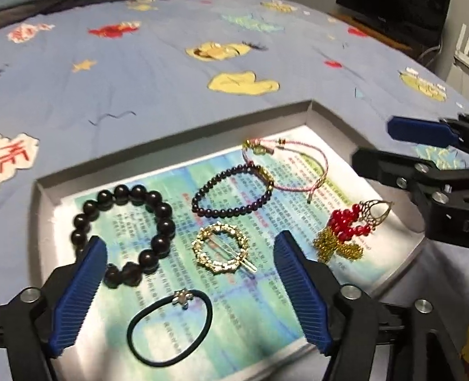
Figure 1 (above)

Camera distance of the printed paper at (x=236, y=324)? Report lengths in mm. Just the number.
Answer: 165
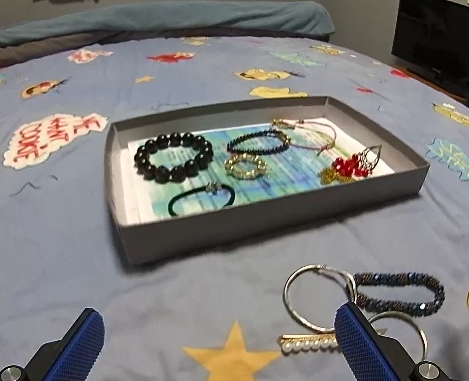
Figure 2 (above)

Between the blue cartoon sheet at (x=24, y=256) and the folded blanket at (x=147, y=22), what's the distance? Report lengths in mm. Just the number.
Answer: 1095
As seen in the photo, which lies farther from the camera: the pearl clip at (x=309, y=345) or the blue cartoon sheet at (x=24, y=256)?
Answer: blue cartoon sheet
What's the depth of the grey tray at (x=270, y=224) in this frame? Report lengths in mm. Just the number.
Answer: 220
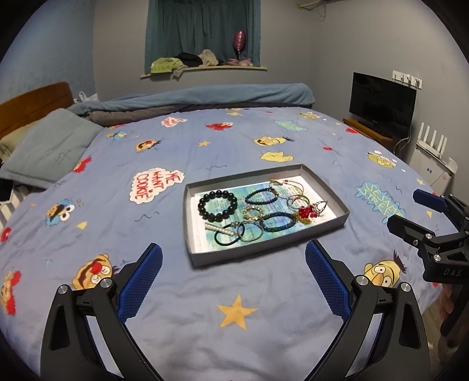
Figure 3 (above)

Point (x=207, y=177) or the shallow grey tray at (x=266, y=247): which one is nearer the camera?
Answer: shallow grey tray at (x=266, y=247)
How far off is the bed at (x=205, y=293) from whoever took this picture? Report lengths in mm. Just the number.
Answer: 226
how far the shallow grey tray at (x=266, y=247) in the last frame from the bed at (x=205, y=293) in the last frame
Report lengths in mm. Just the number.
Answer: 116
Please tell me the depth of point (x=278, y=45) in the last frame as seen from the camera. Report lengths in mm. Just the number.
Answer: 1769
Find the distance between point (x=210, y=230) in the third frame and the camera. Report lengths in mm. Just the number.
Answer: 324
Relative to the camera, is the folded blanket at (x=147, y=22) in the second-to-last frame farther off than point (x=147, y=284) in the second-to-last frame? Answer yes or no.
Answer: Yes.
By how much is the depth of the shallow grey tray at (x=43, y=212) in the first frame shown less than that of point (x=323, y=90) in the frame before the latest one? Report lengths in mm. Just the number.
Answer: 372
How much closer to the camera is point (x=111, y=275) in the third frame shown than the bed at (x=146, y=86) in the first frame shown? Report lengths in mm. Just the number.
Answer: 113
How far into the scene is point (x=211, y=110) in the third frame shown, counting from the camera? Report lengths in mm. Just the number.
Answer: 1078
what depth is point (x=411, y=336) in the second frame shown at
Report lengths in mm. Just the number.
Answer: 155
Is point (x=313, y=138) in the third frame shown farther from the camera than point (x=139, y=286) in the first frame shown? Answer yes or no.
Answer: Yes.
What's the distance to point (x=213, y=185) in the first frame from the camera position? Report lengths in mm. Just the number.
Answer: 241
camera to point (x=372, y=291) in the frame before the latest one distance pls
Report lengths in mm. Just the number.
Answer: 182
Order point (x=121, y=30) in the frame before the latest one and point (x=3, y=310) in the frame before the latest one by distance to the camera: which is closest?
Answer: point (x=3, y=310) in the frame before the latest one
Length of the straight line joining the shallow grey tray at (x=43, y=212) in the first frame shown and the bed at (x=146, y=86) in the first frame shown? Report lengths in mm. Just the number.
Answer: 233
